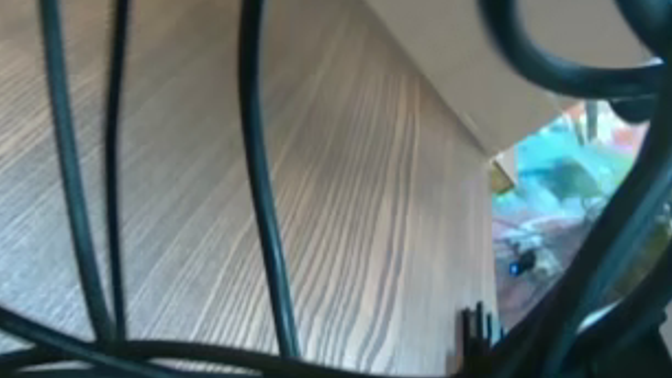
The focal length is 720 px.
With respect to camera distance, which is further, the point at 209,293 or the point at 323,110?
the point at 323,110

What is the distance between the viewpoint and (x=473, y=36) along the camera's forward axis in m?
0.893

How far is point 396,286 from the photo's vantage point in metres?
0.550

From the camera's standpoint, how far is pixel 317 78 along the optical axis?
64.0cm

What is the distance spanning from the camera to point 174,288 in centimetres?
34.9

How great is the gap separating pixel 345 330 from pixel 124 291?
17.8 centimetres

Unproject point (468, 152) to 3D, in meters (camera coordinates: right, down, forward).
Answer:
(0.159, -0.044, 0.899)

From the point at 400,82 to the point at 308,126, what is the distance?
285 mm

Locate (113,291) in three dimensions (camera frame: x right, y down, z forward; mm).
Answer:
(-102, 47, 314)

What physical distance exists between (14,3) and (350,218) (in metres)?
0.287

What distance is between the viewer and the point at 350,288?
1.613 ft

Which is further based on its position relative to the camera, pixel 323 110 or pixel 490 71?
pixel 490 71

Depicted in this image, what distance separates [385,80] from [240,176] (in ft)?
1.224

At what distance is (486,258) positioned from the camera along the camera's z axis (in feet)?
2.446

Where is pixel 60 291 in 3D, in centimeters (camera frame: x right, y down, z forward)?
(-11.7, 4.4, 29.1)

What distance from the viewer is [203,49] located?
499mm

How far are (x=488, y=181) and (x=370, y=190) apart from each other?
33.8 centimetres

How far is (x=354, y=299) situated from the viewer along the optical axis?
1.599ft

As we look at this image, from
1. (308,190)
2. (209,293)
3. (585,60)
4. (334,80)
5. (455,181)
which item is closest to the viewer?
(209,293)

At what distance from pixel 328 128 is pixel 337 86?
79mm

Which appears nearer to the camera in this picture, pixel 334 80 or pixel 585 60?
pixel 334 80

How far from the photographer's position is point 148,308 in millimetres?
327

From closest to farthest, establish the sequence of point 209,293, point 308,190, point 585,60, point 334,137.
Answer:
point 209,293 → point 308,190 → point 334,137 → point 585,60
